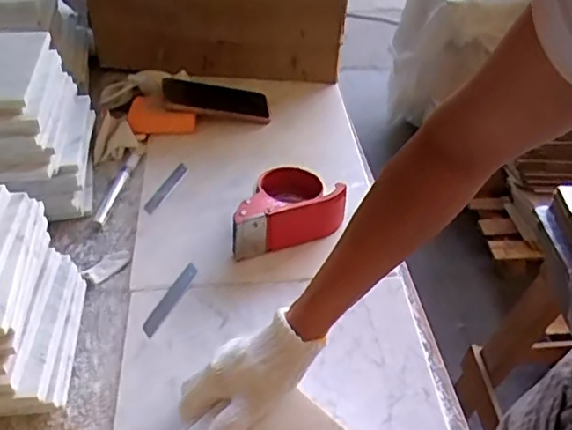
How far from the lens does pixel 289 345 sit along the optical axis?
470 mm

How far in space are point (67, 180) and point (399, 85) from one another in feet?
4.893

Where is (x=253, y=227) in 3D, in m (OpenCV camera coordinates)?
(-0.035, 0.014, 0.644)

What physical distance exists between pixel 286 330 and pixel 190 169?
1.197ft

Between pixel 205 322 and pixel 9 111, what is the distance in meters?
0.291

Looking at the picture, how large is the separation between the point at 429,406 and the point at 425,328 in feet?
0.322

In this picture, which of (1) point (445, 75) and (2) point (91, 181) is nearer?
(2) point (91, 181)

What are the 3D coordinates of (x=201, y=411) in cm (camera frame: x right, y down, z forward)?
(-6.9, 16.1, 48.1)

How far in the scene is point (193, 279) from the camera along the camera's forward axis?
2.130ft

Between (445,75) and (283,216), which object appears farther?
(445,75)

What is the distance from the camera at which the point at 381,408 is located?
0.543 m

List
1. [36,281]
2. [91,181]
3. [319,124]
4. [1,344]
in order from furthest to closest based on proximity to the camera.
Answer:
[319,124], [91,181], [36,281], [1,344]

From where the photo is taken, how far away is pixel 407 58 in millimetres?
1922

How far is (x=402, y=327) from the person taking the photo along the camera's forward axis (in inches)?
24.60

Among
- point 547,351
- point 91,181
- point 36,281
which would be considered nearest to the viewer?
point 36,281

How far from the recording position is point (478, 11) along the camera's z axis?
1801mm

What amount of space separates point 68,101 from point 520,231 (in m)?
1.313

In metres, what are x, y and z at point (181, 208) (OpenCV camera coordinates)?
(-0.131, -0.008, 0.735)

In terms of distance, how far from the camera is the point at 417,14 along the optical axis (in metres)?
1.781

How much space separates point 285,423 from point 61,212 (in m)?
0.389

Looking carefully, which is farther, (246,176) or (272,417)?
(246,176)

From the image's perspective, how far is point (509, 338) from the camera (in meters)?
1.118

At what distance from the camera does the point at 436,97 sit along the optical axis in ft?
5.960
